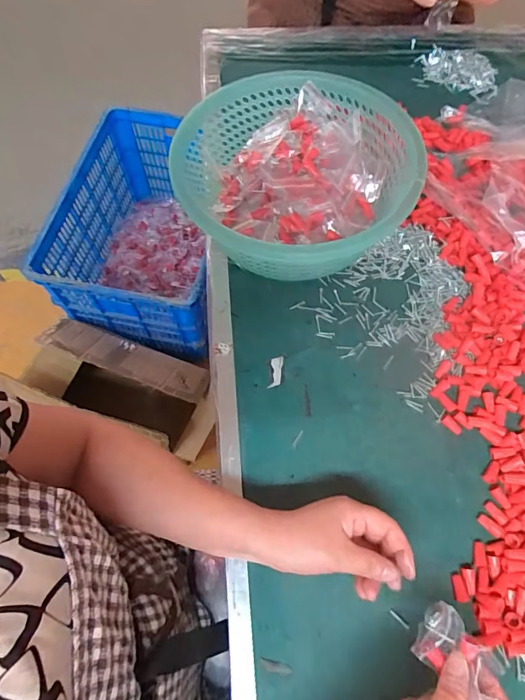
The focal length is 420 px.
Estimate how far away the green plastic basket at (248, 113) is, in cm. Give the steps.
Opposite edges: (168, 174), (427, 174)
Physical size ~ 30.8 cm
Apparent size = 427 - 168 = 259 px
Distance = focal length * physical size / apparent size = 420 * 30.8 / 259 = 49.9 cm
